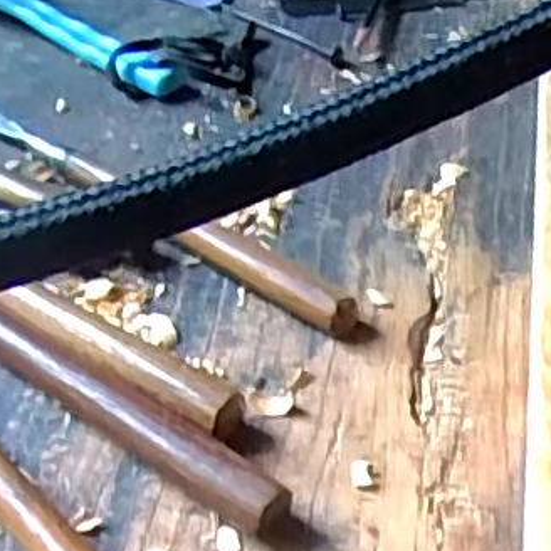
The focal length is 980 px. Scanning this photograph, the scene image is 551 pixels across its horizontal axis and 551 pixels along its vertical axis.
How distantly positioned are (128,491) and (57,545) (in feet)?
0.118

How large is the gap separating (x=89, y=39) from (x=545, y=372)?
31.7cm

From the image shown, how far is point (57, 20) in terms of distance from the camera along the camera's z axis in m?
0.536

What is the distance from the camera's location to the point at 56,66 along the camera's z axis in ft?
1.725

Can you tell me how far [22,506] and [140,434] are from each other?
0.041 m

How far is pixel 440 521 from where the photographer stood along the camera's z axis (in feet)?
1.033

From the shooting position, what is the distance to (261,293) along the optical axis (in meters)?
0.388

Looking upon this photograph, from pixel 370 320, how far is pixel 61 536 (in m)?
0.146

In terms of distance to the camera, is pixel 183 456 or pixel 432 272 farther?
pixel 432 272

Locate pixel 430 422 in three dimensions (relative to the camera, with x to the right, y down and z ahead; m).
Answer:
(0.055, 0.052, 0.347)

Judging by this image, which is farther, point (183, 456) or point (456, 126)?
point (456, 126)

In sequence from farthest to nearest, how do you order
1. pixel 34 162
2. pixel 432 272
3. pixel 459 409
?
pixel 34 162
pixel 432 272
pixel 459 409

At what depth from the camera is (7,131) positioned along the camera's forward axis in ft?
1.527

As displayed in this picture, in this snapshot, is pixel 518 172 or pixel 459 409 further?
pixel 518 172

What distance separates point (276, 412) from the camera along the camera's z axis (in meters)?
0.347

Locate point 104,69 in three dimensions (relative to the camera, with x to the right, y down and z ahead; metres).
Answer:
(-0.090, -0.109, 0.517)

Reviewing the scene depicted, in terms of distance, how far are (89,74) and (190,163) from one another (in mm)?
98

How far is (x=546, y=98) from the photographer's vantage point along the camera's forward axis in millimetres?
469

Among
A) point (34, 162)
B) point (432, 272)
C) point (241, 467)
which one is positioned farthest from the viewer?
point (34, 162)

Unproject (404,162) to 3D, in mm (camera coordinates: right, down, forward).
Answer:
(62, -54, 466)

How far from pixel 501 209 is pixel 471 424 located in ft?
0.430

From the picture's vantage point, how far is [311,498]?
32.0 centimetres

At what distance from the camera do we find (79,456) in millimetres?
334
